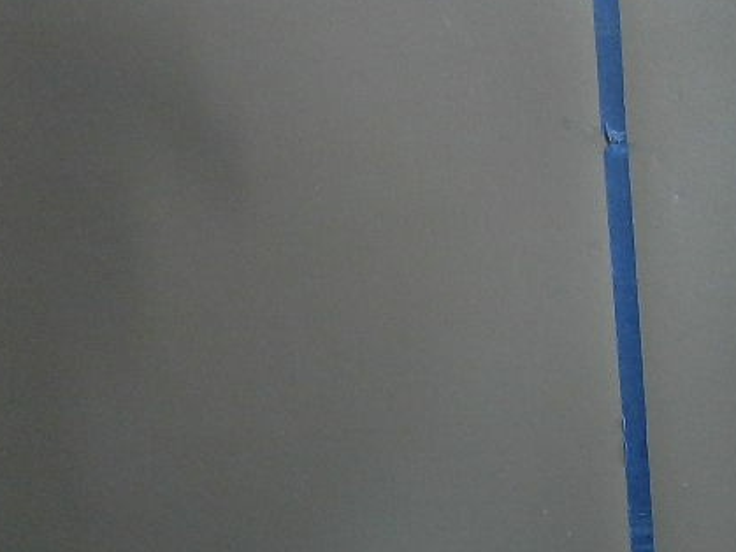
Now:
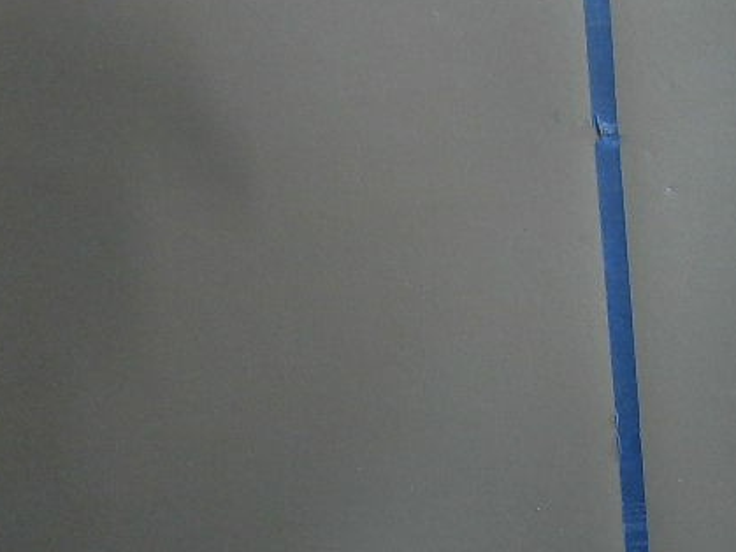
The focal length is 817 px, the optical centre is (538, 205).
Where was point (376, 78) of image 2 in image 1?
[389, 85]
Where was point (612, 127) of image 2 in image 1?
[620, 135]
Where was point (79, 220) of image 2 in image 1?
[94, 223]
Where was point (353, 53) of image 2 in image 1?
[366, 60]
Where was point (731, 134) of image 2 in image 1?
out of view
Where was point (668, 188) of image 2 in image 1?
[675, 196]
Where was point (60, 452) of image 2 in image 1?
[72, 453]
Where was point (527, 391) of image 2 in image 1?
[535, 395]
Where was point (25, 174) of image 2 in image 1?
[41, 178]
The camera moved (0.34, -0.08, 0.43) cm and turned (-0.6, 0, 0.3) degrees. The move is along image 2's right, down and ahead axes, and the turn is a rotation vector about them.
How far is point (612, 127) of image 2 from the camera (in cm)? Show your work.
Same point in image 1: (620, 135)
Lens distortion: small
With the camera's turn undone = (620, 135) rotated by (0.6, 0, -0.3) degrees = (620, 126)
Disparity in x = 620 - 612 = 8 px, too small to triangulate
Estimated depth: about 32.2 cm
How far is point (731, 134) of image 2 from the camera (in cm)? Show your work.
Same point in image 1: out of view, so can't triangulate
Estimated depth: about 32.1 cm
